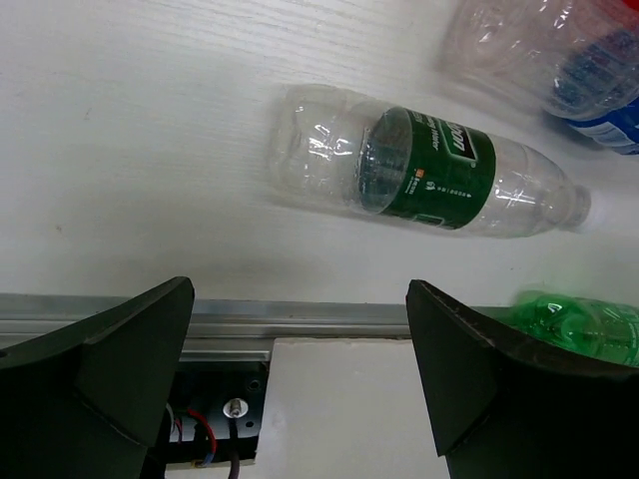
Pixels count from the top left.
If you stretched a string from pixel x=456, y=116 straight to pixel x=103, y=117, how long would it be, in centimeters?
21.9 cm
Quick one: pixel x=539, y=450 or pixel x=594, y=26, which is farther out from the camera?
Pixel x=594, y=26
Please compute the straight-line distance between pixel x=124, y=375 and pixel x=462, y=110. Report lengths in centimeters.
25.1 cm
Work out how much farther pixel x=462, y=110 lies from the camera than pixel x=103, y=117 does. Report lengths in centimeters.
4.6 cm
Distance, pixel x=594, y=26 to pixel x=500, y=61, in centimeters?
5.4 cm
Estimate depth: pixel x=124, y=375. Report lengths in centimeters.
9.8 cm
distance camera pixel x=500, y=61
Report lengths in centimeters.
25.2 cm
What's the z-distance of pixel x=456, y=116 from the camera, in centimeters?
26.1 cm
